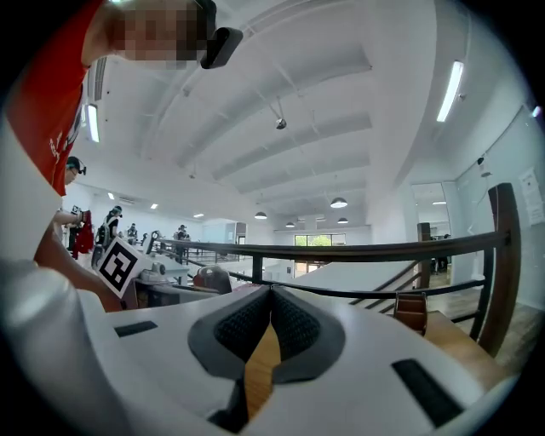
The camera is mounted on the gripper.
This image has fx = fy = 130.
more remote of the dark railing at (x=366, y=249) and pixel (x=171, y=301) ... The dark railing at (x=366, y=249).
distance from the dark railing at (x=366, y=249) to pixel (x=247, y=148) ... 4.09 meters.
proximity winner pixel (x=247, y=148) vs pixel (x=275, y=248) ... Pixel (x=275, y=248).
